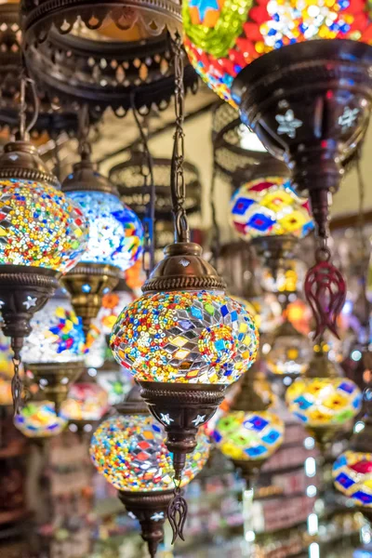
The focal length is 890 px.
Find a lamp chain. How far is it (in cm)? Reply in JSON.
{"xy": [179, 148], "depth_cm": 106.7}
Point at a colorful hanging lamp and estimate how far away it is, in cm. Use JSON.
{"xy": [184, 326], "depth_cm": 94.4}
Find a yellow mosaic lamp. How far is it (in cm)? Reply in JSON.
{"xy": [324, 399], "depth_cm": 168.0}
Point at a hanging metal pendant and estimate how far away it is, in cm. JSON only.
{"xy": [325, 293], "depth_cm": 85.2}
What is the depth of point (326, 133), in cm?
76.1
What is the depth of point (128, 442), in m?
1.203
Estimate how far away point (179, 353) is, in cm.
94.1
